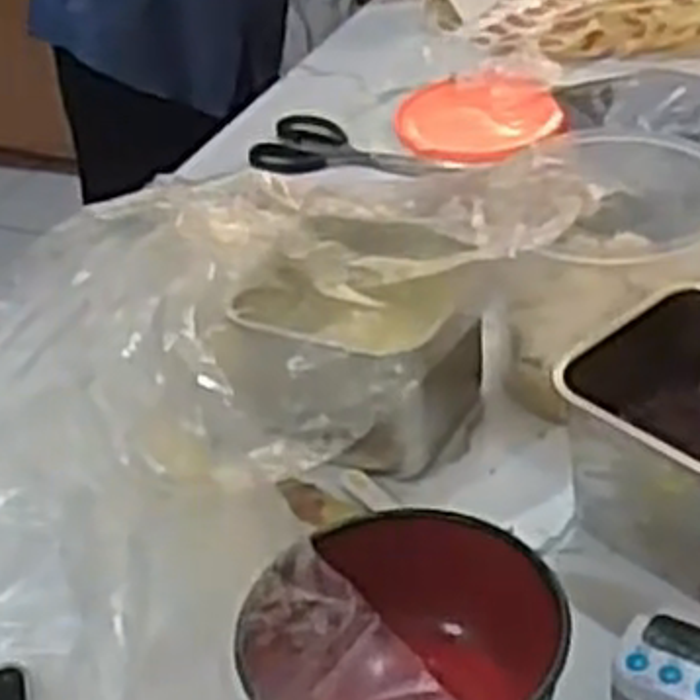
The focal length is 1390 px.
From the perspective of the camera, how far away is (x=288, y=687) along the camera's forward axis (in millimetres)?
574

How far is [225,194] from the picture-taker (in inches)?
36.37

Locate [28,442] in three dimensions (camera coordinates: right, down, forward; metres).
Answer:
(-0.202, 0.058, 0.885)

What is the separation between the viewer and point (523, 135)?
1180 millimetres

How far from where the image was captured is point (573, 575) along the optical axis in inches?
29.88

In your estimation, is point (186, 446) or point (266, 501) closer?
point (266, 501)

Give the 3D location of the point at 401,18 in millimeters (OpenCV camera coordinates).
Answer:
(54, -348, 1444)

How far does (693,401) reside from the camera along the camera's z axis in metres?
0.795

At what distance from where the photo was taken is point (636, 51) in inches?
51.53

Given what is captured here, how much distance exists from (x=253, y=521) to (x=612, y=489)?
0.668ft

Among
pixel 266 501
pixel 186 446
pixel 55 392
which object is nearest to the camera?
pixel 266 501

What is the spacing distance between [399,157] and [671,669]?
592 millimetres

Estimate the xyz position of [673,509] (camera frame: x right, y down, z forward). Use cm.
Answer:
(16.9, 8.3, 72.7)

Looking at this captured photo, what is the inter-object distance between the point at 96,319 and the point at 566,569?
1.036 ft

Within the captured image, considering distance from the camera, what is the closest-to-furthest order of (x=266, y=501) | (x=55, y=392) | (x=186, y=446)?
(x=266, y=501)
(x=186, y=446)
(x=55, y=392)

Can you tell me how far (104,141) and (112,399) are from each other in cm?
90.2

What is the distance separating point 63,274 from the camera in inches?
35.74

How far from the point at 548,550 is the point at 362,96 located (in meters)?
0.597

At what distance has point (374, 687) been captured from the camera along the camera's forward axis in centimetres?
54.3

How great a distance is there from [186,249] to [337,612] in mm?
345

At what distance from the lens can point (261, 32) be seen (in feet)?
5.565

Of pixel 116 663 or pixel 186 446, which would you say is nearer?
pixel 116 663

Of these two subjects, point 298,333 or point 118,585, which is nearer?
point 118,585
